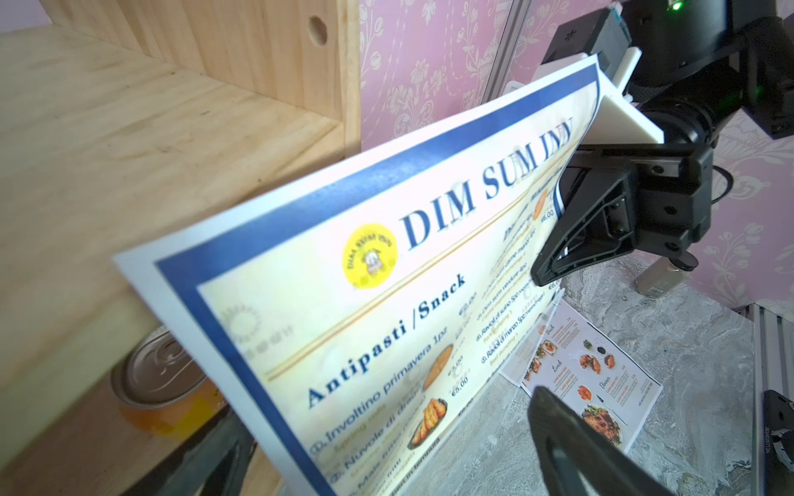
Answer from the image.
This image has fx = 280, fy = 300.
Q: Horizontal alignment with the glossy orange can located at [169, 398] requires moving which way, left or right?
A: Left
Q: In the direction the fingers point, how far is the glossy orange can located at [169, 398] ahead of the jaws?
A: Approximately 2.7 centimetres
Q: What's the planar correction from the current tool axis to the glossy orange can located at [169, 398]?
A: Left 11.0 centimetres and down 3.6 centimetres
